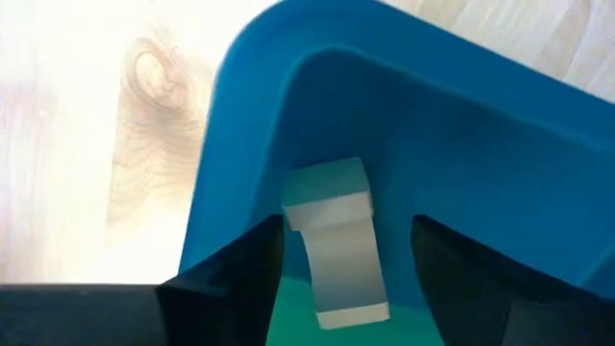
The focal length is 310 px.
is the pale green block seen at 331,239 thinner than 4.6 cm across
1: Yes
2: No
1: Yes
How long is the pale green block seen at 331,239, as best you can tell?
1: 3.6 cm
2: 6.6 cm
2: 6.6 cm
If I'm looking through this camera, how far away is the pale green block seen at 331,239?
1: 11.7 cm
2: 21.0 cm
1: 11.7 cm
